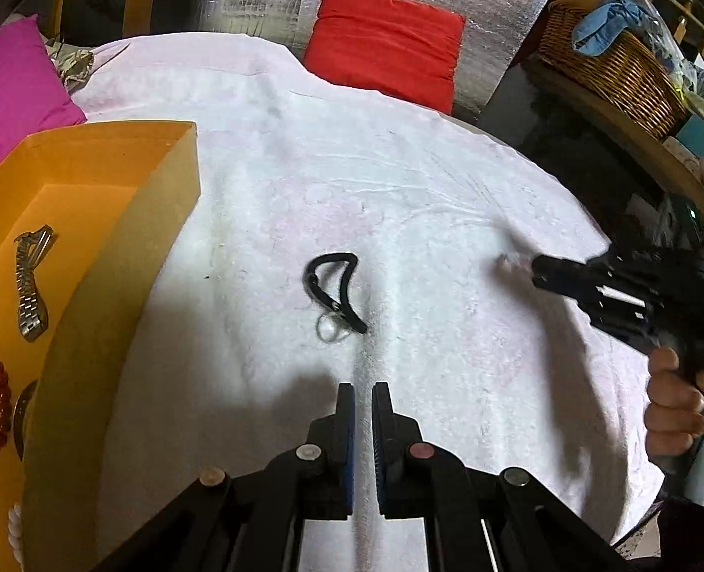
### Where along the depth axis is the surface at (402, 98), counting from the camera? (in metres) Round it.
0.64m

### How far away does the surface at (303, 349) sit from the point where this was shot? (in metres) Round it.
0.16m

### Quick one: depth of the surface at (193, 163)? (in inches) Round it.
7in

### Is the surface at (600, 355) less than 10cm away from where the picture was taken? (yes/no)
No

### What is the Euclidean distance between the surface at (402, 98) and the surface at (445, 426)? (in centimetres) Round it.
73cm

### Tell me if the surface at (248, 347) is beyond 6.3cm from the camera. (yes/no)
Yes

